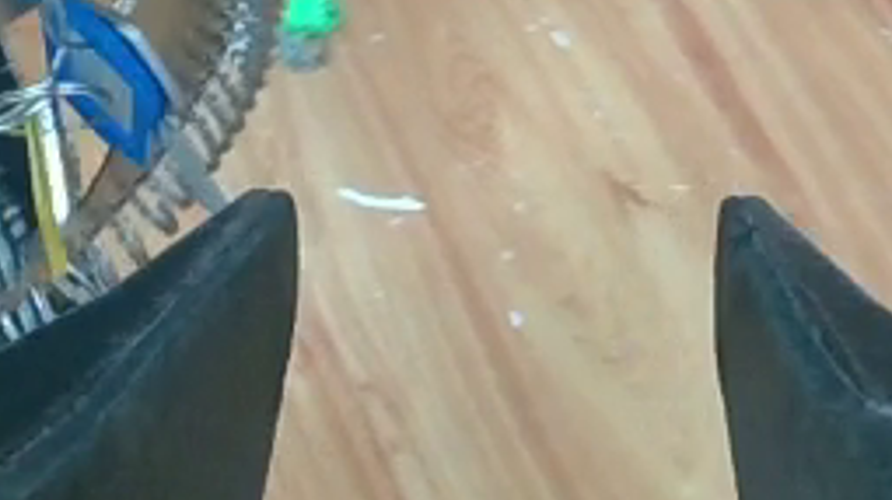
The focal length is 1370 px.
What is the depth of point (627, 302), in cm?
54.6
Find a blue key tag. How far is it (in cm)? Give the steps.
Pixel: (117, 85)
Endpoints: (75, 108), (141, 41)
Apparent span = sqrt((141 - 75)^2 + (108 - 41)^2) = 94 px
Physical span ≈ 1.2 cm
Distance = focal length * physical span / apparent span = 1370 * 1.2 / 94 = 17.5 cm
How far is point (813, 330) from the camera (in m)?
0.102
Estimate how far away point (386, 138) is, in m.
0.561
